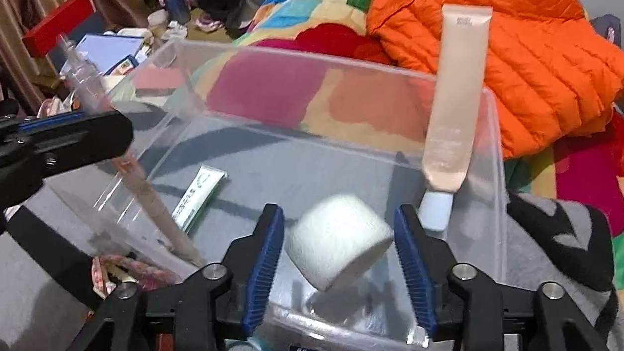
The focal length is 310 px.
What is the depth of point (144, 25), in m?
1.497
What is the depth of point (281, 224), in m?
0.113
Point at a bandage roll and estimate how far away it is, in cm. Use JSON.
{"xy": [337, 241], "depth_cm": 10.1}
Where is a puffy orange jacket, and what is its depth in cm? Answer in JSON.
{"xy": [531, 42], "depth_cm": 36.1}
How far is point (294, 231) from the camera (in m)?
0.108
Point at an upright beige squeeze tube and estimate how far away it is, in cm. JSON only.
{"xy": [457, 92], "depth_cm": 17.6}
